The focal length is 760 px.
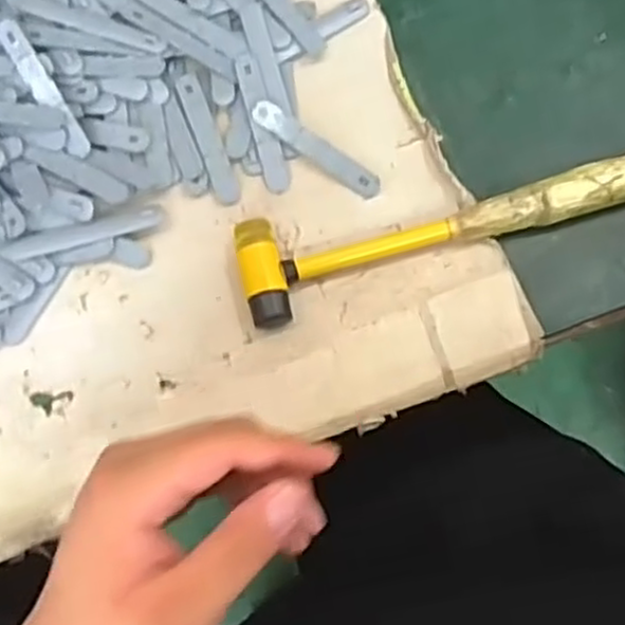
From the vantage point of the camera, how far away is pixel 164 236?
472 millimetres

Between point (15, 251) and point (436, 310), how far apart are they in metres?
0.254

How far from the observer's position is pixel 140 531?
0.933ft

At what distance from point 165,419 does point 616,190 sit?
0.299 m

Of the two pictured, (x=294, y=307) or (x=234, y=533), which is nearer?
(x=234, y=533)

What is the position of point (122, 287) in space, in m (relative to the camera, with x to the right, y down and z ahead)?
(-0.116, -0.015, 0.464)

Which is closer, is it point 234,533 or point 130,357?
point 234,533

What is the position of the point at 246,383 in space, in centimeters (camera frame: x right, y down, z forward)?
(-3.8, 4.1, 44.0)

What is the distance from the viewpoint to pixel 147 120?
1.597 ft

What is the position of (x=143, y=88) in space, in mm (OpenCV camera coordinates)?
(-108, -143, 485)

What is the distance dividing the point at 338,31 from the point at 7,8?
0.214m

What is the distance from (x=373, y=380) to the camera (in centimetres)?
44.1

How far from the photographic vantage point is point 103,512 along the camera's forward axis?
0.940ft

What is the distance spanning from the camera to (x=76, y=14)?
1.607ft

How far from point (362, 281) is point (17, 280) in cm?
20.5

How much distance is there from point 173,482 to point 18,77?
305mm

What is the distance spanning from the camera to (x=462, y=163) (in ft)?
1.574

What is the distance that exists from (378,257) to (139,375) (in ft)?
0.520

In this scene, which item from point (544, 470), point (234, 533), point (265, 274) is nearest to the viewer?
point (234, 533)

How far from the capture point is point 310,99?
502 mm

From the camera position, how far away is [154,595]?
0.930 ft

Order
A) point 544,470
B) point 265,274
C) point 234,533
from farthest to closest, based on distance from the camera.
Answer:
point 544,470 > point 265,274 > point 234,533

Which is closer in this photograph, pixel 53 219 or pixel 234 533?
pixel 234 533
